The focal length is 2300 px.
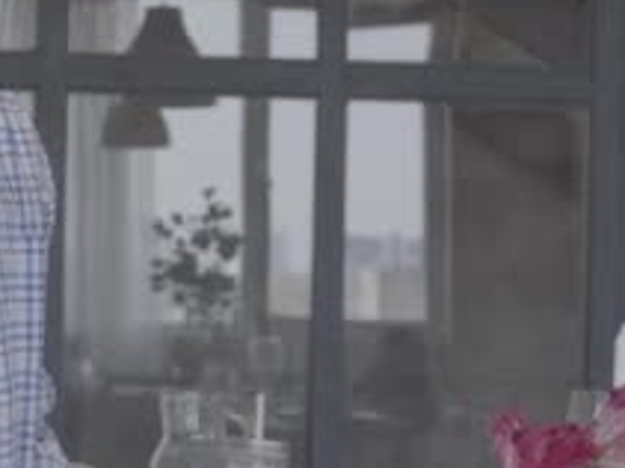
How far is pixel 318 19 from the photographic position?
4.71 metres

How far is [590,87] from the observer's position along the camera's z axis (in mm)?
4773

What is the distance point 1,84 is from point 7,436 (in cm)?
238

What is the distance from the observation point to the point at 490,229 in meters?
5.05

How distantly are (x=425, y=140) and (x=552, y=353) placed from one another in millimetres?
525

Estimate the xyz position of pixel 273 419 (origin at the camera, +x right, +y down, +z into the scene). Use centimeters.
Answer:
(-8, 38, 477)

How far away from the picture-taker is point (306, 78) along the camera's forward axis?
15.5ft

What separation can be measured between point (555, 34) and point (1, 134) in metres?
2.64

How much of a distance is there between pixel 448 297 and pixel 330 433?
20.5 inches

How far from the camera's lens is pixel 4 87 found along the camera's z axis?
4.62m

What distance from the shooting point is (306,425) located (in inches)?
187

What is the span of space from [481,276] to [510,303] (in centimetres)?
17

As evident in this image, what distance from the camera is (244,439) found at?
3.26m

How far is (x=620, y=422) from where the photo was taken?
107 inches

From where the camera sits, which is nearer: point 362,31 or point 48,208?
point 48,208

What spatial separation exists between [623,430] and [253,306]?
86.5 inches

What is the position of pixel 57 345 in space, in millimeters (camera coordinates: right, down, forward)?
(-521, 228, 4691)

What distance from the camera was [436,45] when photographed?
16.1 ft

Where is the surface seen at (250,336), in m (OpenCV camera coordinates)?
(-0.13, 0.22, 4.87)

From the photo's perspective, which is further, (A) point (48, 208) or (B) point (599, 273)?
(B) point (599, 273)
